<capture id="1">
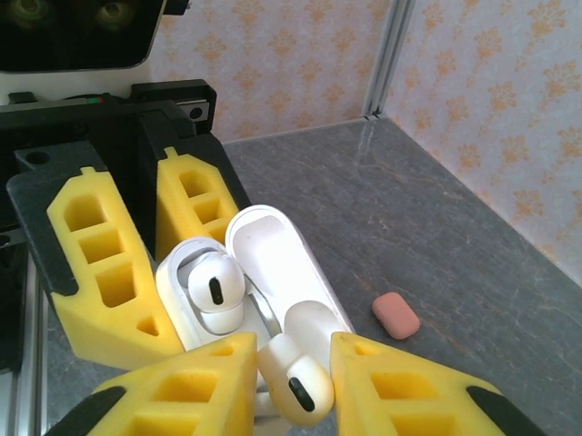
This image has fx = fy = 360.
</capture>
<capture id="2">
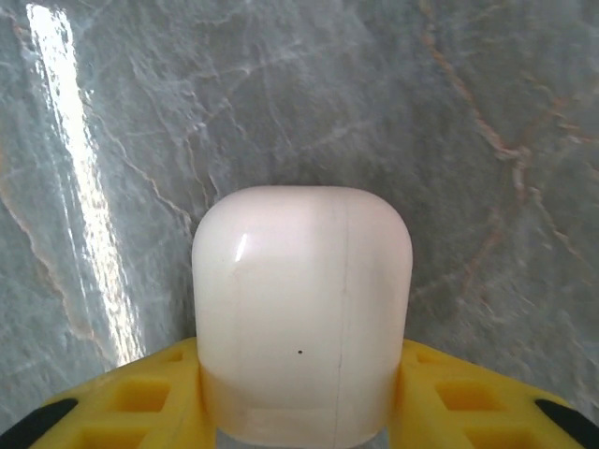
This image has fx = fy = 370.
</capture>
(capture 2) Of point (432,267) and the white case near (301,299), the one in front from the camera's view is the white case near (301,299).
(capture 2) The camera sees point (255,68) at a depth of 86 mm.
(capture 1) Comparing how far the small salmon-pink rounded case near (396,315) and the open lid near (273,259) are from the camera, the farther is the small salmon-pink rounded case.
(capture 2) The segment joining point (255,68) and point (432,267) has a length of 71 mm.
